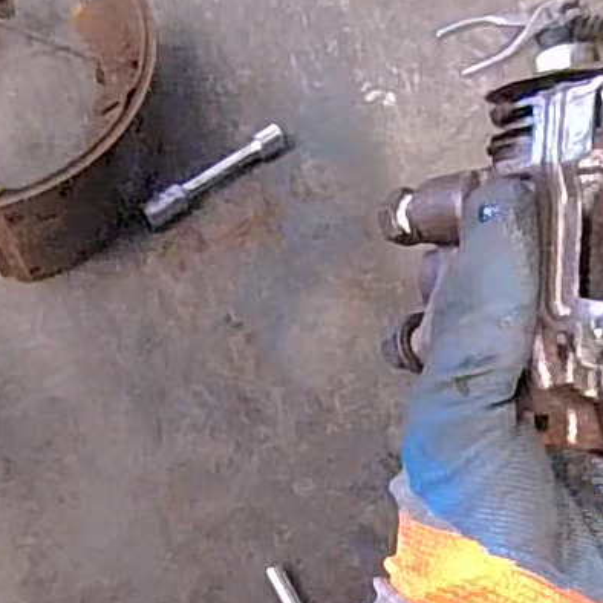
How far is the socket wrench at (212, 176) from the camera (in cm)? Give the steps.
Edges: (144, 221), (284, 131)
Real span across the line of sight ≈ 14.7 cm
Span in pixels = sqrt((284 - 144)^2 + (221 - 131)^2) = 166 px
Focal length ≈ 870 px
Depth = focal length * real span / span in pixels = 870 * 14.7 / 166 = 77.0 cm
